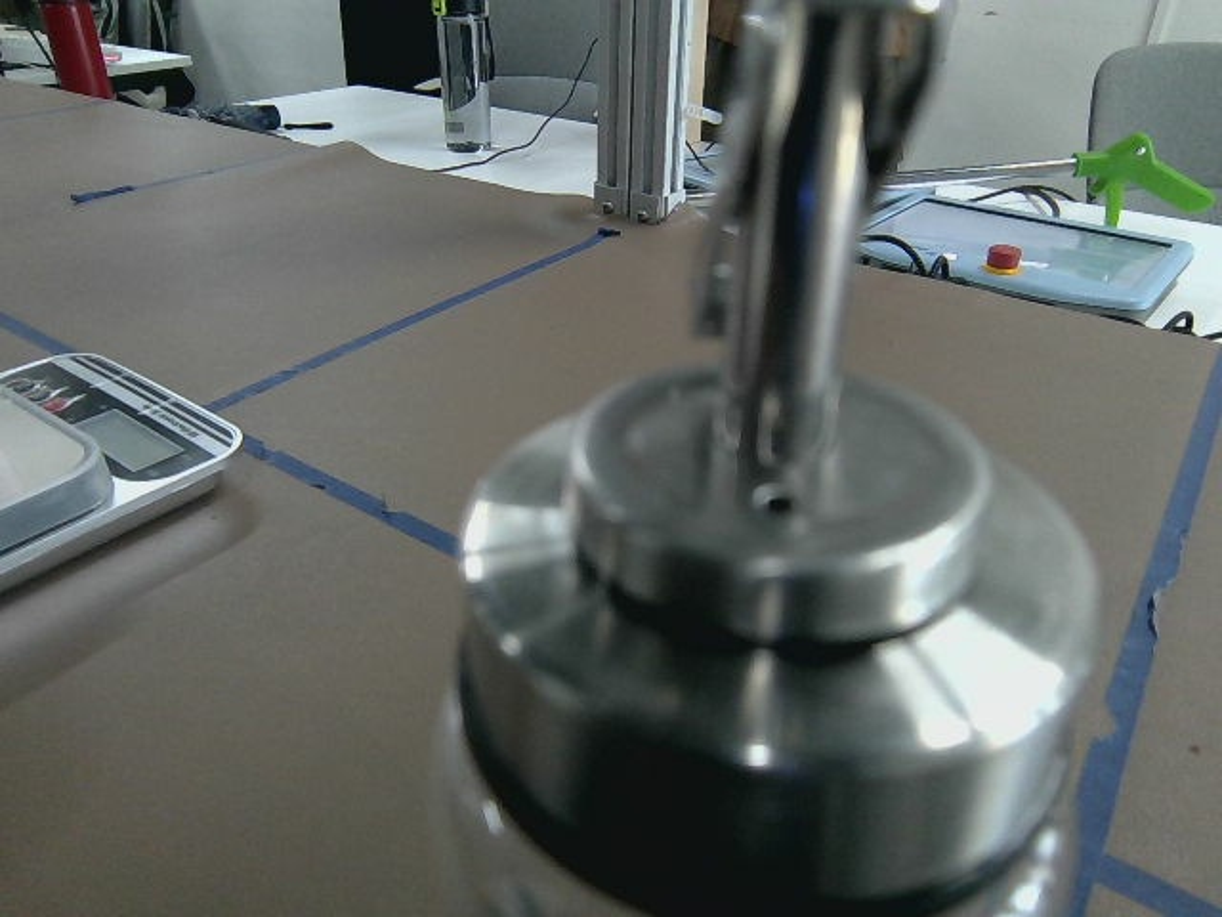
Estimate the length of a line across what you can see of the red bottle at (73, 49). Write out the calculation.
True span ≈ 6.4 cm
Opposite edges: (54, 55), (100, 43)
Span in the image = √((100 − 54)² + (55 − 43)²) = 48 px
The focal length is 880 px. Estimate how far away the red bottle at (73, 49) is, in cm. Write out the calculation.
Depth = focal length × true span / span in the image = 880 × 6.4 / 48 = 117.3 cm
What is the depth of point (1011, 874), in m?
0.18
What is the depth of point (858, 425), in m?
0.17
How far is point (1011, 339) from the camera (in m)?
0.52
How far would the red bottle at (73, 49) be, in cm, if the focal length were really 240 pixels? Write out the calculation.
Depth = focal length × true span / span in the image = 240 × 6.4 / 48 = 32.0 cm
